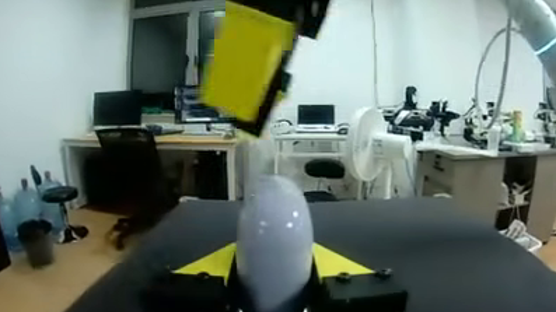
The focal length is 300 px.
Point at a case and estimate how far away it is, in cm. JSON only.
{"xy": [273, 252], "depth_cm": 8.5}
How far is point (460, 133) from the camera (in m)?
2.10
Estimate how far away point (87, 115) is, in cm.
260.2
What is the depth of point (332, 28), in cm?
273.5
